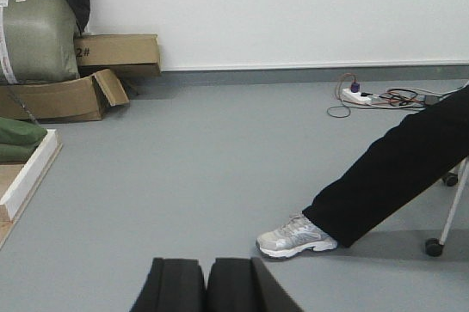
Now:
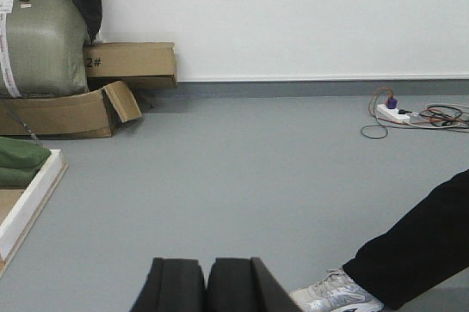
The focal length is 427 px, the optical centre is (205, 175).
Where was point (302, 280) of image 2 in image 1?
[271, 229]
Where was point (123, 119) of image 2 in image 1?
[112, 103]
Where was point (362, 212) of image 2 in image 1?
[325, 176]
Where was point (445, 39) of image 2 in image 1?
[402, 29]
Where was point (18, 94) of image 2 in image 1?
[15, 80]
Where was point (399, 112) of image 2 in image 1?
[362, 94]
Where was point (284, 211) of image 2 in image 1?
[257, 176]
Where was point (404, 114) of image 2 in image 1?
[366, 96]
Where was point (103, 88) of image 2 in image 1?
[93, 75]
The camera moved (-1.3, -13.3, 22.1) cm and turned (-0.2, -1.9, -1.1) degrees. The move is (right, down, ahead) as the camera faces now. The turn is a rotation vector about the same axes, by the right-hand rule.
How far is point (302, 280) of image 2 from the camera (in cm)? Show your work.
Same point in image 1: (271, 229)
Lens distortion: small
Corrected for the turn = (271, 229) rotated by (0.2, 1.9, 1.1) degrees = (285, 229)
Disparity in y = 229 − 280 = -51 px
Pixels from centre = 229 − 175 = 54 px
Depth = (focal length × move down − pixels from centre × move ahead) ÷ disparity = (427 × (-13.3) − 54 × 22.1) ÷ (-51) = (-5679.1 − 1193.4) ÷ (-51) = -6872.5 ÷ (-51) = 134.8 cm
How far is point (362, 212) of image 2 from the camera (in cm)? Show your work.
Same point in image 1: (325, 176)
Lens distortion: small
Corrected for the turn = (325, 176) rotated by (0.2, 1.9, 1.1) degrees = (340, 177)
Disparity in y = 177 − 212 = -35 px
Pixels from centre = 177 − 175 = 2 px
Depth = (focal length × move down − pixels from centre × move ahead) ÷ disparity = (427 × (-13.3) − 2 × 22.1) ÷ (-35) = (-5679.1 − 44.2) ÷ (-35) = -5723.3 ÷ (-35) = 163.5 cm
